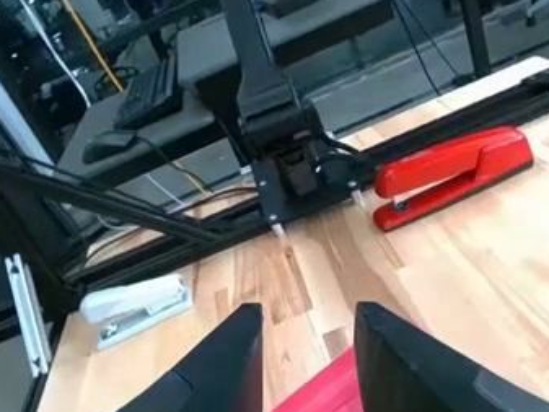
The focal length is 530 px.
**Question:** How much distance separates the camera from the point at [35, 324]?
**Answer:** 61.9 cm

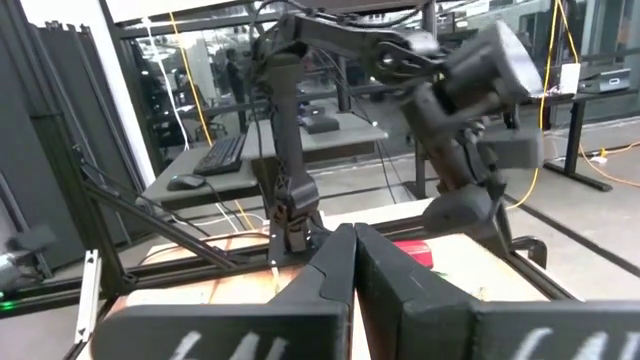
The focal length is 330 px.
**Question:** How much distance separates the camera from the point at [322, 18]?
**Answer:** 44.1 cm

